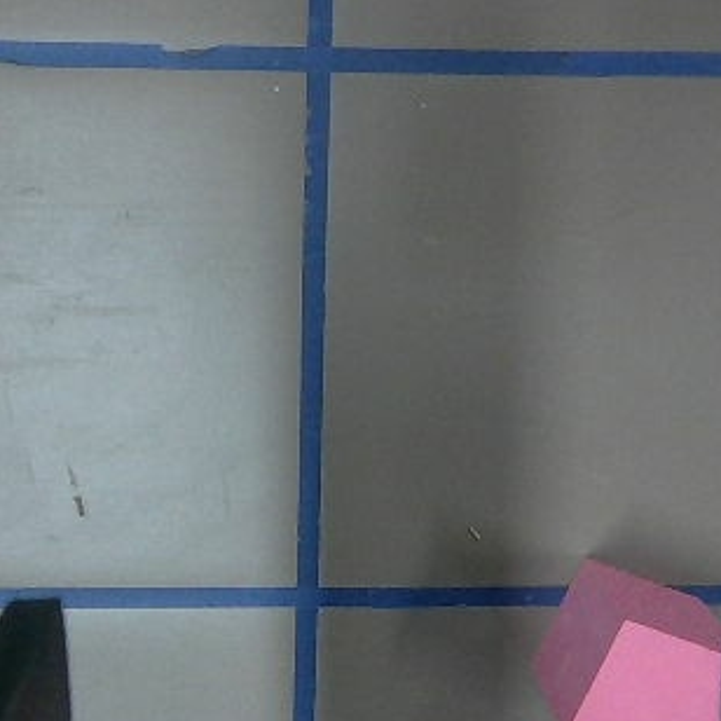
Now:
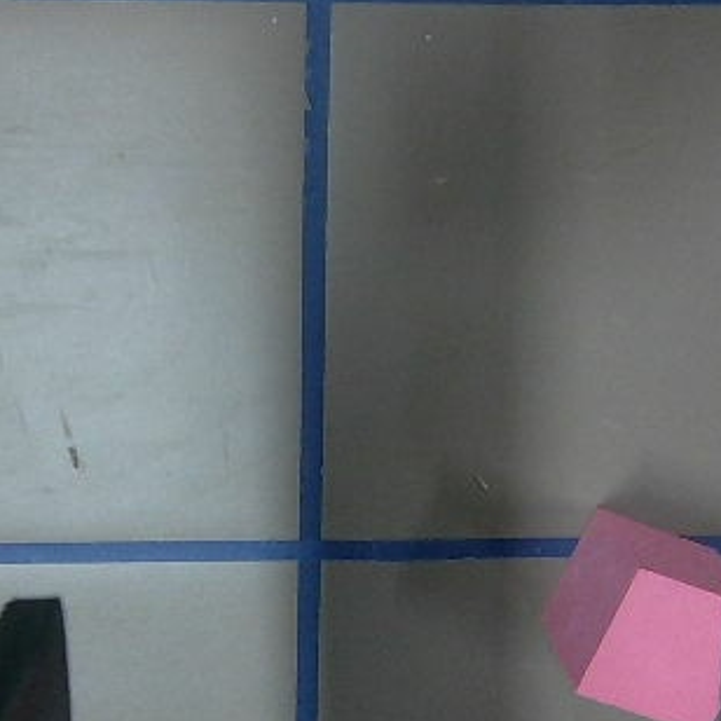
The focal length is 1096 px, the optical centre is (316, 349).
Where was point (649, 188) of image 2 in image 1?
[636, 250]
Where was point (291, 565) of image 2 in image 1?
[288, 611]
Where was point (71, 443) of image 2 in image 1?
[76, 492]
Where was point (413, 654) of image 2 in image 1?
[407, 698]
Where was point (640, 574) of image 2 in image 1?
[627, 623]
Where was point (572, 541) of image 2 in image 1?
[561, 590]
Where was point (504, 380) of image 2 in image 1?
[496, 433]
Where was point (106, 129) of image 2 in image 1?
[114, 191]
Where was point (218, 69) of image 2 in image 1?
[223, 134]
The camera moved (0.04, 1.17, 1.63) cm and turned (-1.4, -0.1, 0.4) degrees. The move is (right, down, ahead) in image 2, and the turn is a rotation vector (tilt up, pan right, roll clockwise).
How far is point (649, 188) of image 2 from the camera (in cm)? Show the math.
Match in image 1: (636, 250)
Lens distortion: small
With the camera's turn undone = (636, 250) rotated by (1.4, 0.1, -0.4) degrees = (638, 221)
Disparity in y = 221 - 188 = 33 px
Pixels from centre = 221 - 349 = -128 px
Depth = (focal length * move down - pixels from centre * move ahead) / disparity = (1096 * 1.17 - (-128) * 1.63) / 33 = (1282.32 - (-208.64)) / 33 = 1490.96 / 33 = 45.2 cm
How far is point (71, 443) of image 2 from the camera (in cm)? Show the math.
Match in image 1: (76, 492)
Lens distortion: small
With the camera's turn undone = (76, 492) rotated by (1.4, 0.1, -0.4) degrees = (80, 466)
Disparity in y = 466 - 443 = 23 px
Pixels from centre = 466 - 349 = 117 px
Depth = (focal length * move down - pixels from centre * move ahead) / disparity = (1096 * 1.17 - 117 * 1.63) / 23 = (1282.32 - 190.71) / 23 = 1091.61 / 23 = 47.5 cm
